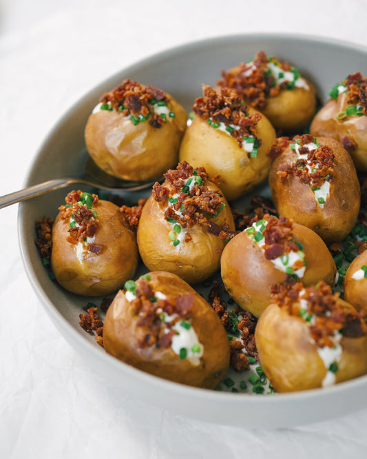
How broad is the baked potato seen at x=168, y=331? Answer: 43 millimeters
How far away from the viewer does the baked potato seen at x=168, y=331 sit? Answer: 302 millimeters
